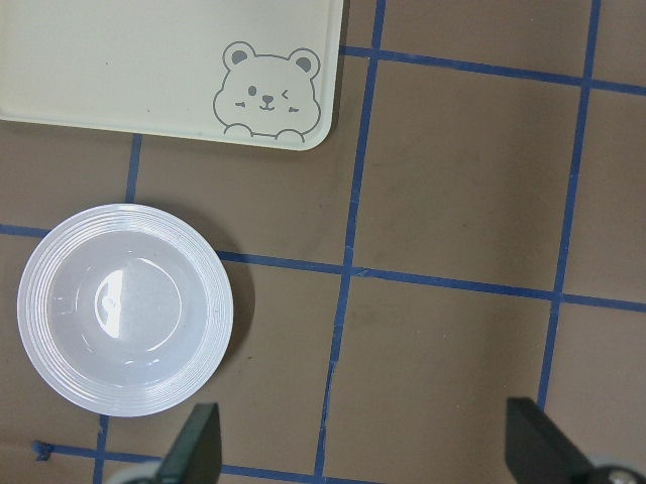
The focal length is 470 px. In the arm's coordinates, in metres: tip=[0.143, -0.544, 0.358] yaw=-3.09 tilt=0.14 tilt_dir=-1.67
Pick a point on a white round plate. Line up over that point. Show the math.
White round plate: pixel (126, 301)
Spot straight below the gripper: (331, 303)
Offset right in the image: about -0.221 m
Offset up in the image: about 0.006 m
Image right, in the arm's axes = (cos(yaw), sin(yaw)) = (cos(-3.09), sin(-3.09)) = (-0.999, -0.052)
Image up, in the arm's axes = (-sin(yaw), cos(yaw)) = (0.052, -0.999)
Move = offset right * image right + offset up * image up = -0.221 * (-0.999, -0.052) + 0.006 * (0.052, -0.999) = (0.221, 0.005) m
Target = tip + move = (0.143, -0.544) + (0.221, 0.005) = (0.364, -0.539) m
Length of the move = sqrt(0.221^2 + 0.005^2) = 0.221 m
Lined up to begin with (within 0.02 m)? 0.221 >= 0.02, so no
